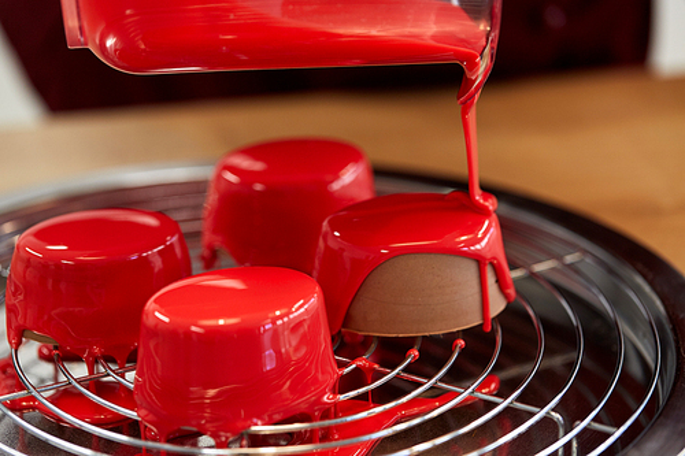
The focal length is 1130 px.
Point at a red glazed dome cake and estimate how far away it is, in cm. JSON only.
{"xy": [234, 352], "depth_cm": 39.8}
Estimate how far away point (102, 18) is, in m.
0.398
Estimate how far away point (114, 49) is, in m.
0.401
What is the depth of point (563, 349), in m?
0.506
